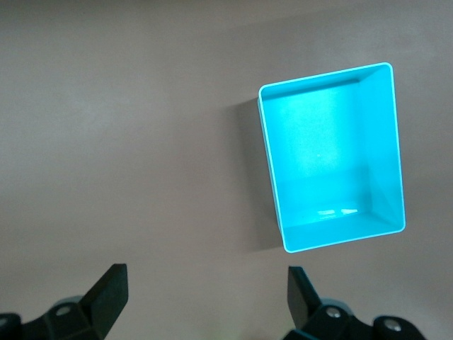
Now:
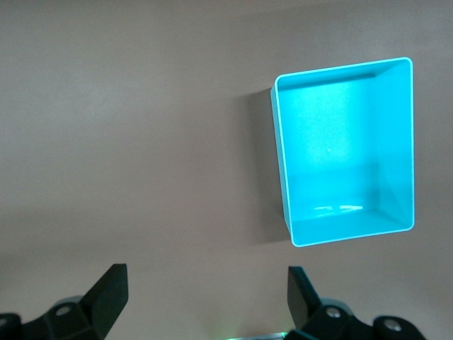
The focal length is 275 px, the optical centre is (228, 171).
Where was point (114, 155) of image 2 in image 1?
[108, 169]
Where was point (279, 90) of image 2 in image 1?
[264, 99]
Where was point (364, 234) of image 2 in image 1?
[356, 238]
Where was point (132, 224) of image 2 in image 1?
[129, 237]
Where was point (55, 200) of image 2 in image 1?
[52, 216]
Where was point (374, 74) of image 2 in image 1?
[358, 80]
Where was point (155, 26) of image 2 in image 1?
[143, 44]
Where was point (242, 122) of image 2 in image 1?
[231, 132]
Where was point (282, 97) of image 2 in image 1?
[267, 106]
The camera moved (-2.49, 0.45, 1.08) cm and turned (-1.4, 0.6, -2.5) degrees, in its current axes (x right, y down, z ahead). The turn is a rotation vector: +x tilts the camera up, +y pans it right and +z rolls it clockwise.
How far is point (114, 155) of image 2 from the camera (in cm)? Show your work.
Same point in image 1: (108, 169)
Lens distortion: small
Corrected for the turn = (108, 169) rotated by (1.4, -0.6, 2.5) degrees = (105, 157)
Parallax in x = 105 - 114 = -9 px, too small to triangulate
Depth ≈ 58.6 cm
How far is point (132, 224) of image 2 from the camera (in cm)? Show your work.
Same point in image 1: (129, 237)
Lens distortion: small
Corrected for the turn = (129, 237) rotated by (1.4, -0.6, 2.5) degrees = (124, 226)
Parallax in x = 124 - 132 = -8 px, too small to triangulate
Depth ≈ 61.5 cm
